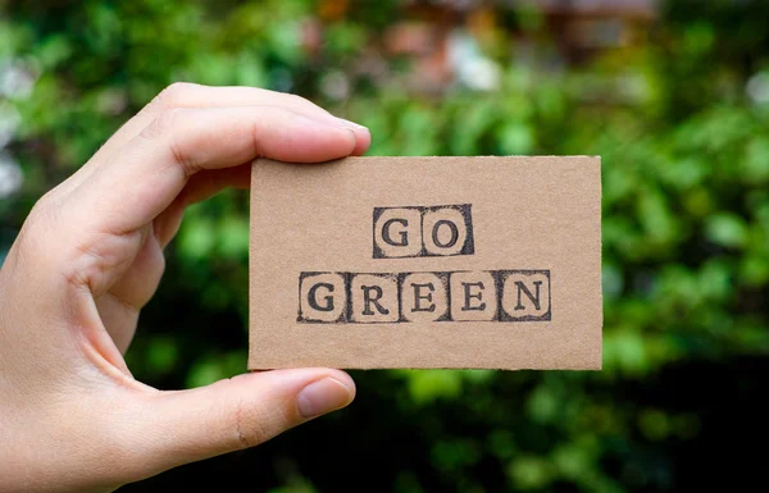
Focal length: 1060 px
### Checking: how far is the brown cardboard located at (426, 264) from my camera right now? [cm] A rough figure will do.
26 centimeters.

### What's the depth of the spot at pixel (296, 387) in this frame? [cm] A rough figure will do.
26 centimeters.

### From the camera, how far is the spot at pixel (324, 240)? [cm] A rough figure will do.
26 centimeters.

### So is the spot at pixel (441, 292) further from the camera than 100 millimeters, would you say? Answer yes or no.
Yes.

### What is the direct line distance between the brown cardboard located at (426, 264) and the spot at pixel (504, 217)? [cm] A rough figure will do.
2 centimeters.

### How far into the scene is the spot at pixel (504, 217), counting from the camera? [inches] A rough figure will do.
10 inches.

